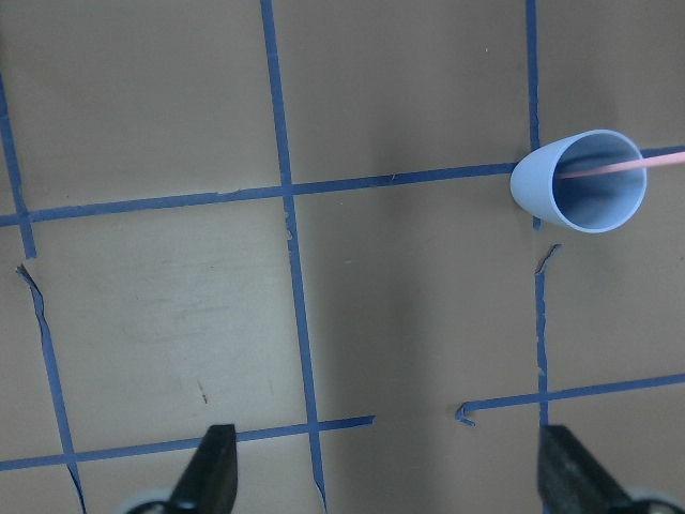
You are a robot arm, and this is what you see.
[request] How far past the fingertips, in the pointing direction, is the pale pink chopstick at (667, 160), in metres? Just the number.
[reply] 0.236
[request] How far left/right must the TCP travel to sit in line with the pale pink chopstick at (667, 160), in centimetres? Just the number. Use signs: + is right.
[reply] 23.3
